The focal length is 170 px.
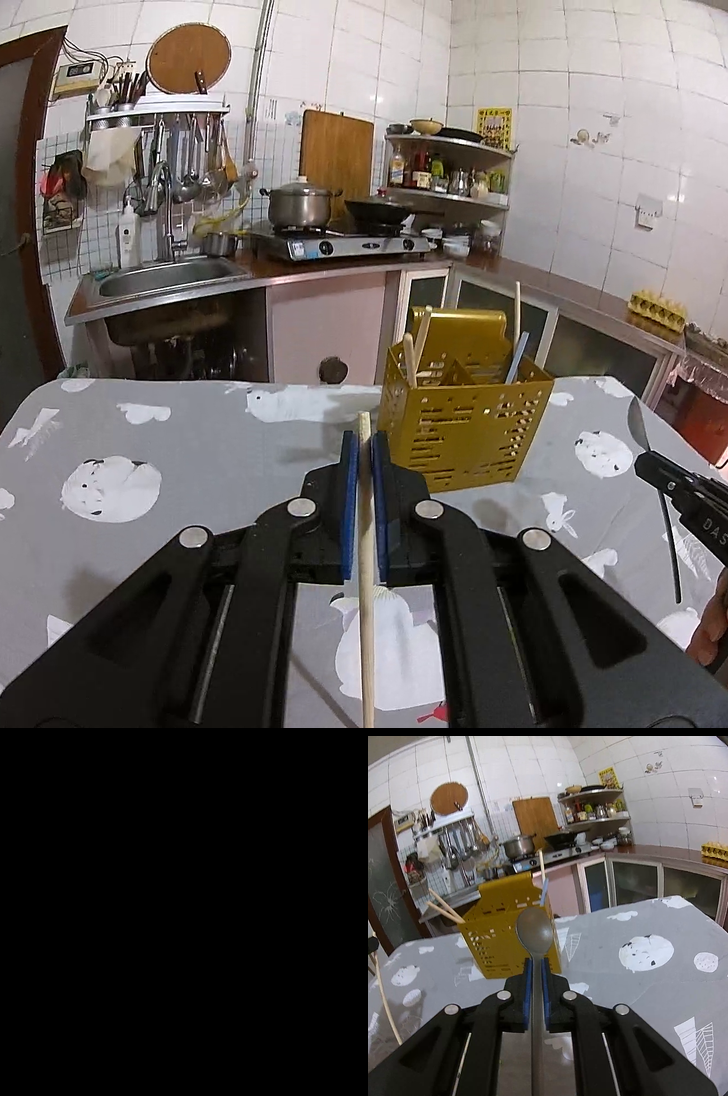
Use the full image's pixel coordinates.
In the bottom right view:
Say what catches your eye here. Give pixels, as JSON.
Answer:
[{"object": "spoon", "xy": [534, 934]}]

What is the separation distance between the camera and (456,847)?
1.26m

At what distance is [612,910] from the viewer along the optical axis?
424 millimetres

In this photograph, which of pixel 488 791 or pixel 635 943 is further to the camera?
pixel 488 791

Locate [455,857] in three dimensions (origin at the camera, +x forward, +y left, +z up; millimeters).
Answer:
(1217, 769, 494)

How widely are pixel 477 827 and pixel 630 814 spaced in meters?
1.57

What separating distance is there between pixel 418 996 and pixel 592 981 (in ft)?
1.20

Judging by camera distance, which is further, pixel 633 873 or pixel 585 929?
pixel 633 873

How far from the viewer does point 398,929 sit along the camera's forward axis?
1231 mm

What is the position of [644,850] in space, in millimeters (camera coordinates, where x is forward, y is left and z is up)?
(1166, -797, 528)

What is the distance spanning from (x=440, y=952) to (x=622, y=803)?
2.00 metres

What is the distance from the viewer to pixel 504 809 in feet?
4.58

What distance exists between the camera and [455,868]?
132.7cm

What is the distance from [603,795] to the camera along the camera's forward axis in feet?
4.79

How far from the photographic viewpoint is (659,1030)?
14.2cm

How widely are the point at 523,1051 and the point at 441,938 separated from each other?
19.31 inches

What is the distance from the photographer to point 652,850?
1134 millimetres

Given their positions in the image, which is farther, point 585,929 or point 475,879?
point 475,879
